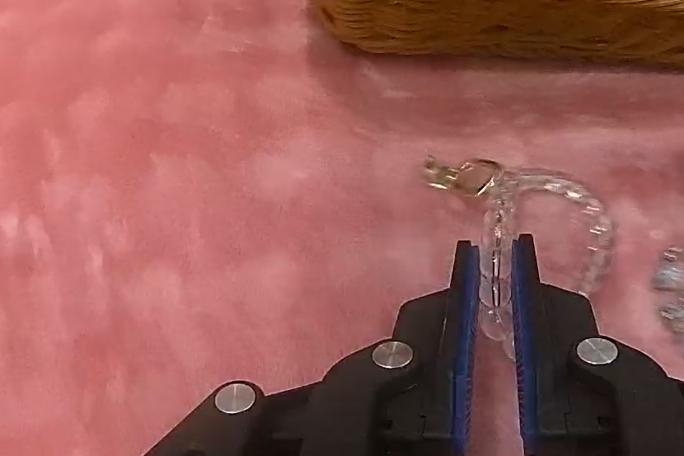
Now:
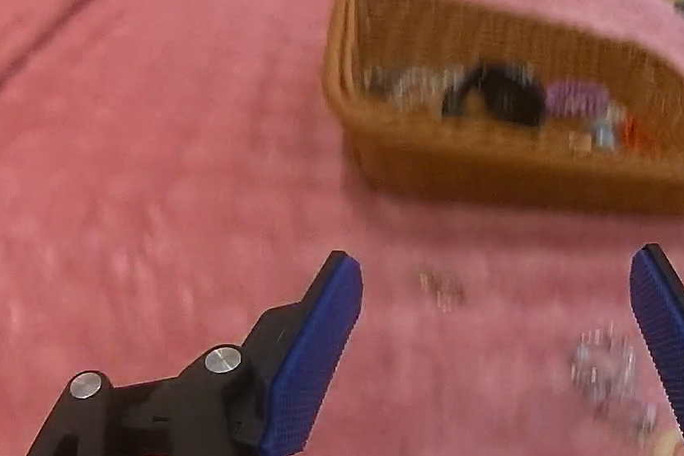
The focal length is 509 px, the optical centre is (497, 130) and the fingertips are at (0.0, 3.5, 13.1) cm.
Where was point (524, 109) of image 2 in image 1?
out of view
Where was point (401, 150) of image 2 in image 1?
out of view
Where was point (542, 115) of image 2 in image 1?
out of view
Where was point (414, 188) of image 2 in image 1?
[408, 47]
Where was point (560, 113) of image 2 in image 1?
out of view
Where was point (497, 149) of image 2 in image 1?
out of view
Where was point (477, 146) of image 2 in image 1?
out of view
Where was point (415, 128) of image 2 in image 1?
out of view
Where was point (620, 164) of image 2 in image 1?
out of view
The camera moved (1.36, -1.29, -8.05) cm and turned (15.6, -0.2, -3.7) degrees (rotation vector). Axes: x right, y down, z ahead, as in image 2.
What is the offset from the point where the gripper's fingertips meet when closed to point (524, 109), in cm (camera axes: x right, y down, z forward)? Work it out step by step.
Match in image 1: out of view, so can't triangulate
Estimated depth ≈ 31.2 cm
Right of the camera = (x - centre x) × depth / focal length = (524 - 497) × 31.2 / 509 = 1.7 cm
Down from the camera = (y - centre y) × depth / focal length = (109 - 130) × 31.2 / 509 = -1.3 cm
Offset = (right, down, depth) - fingertips = (1.7, -1.3, 31.2) - (0.0, 3.5, 13.1) = (1.7, -4.8, 18.1) cm
Between the fingers? no
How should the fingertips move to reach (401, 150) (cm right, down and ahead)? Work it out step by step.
Match in image 1: out of view, so can't triangulate
Estimated depth ≈ 23.8 cm
Right of the camera = (x - centre x) × depth / focal length = (401 - 497) × 23.8 / 509 = -4.5 cm
Down from the camera = (y - centre y) × depth / focal length = (150 - 130) × 23.8 / 509 = 0.9 cm
Offset = (right, down, depth) - fingertips = (-4.5, 0.9, 23.8) - (0.0, 3.5, 13.1) = (-4.5, -2.6, 10.7) cm
Between the fingers? no
